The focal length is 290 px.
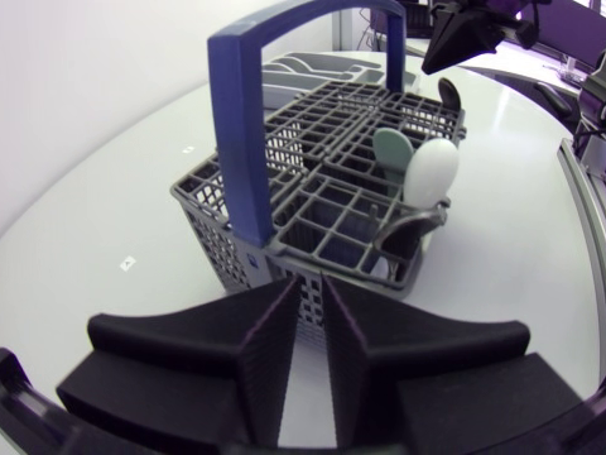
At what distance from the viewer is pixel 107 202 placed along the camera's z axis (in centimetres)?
35.9

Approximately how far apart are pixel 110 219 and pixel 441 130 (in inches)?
15.90

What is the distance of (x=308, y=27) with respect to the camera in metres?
1.05

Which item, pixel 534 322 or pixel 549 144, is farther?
pixel 549 144

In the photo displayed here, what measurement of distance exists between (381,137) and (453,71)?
2.702 ft

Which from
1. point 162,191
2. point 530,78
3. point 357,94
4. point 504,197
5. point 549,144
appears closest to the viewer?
point 357,94

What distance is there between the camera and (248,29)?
2.91 inches

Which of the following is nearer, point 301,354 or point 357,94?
point 301,354

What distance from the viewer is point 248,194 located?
0.12m

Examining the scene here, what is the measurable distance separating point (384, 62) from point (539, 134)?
521mm

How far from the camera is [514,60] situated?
39.76 inches

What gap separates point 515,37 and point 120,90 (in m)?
0.72

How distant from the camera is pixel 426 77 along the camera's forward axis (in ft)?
2.13

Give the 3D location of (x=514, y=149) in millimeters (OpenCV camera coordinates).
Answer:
(368, -129, 386)

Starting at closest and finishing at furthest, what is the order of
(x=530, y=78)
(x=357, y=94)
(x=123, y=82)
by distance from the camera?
(x=357, y=94) < (x=123, y=82) < (x=530, y=78)

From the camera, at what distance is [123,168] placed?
0.42 metres

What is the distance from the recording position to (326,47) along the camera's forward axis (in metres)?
1.25

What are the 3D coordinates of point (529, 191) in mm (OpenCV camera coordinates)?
(320, -45, 311)

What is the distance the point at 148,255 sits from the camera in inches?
11.21

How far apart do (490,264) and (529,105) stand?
0.63m

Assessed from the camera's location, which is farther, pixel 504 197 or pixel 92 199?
pixel 92 199

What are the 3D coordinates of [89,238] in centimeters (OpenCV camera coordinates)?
(-29.0, 2.1, 30.9)

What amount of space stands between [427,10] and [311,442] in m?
1.64
